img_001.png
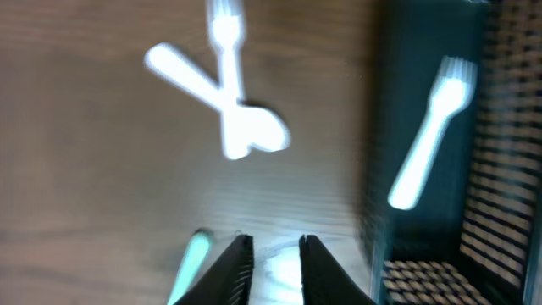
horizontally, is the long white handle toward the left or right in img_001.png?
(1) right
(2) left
1
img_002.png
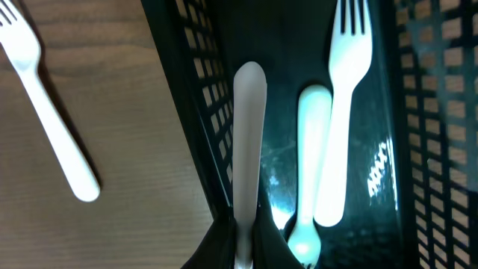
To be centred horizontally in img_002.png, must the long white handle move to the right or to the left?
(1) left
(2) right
2
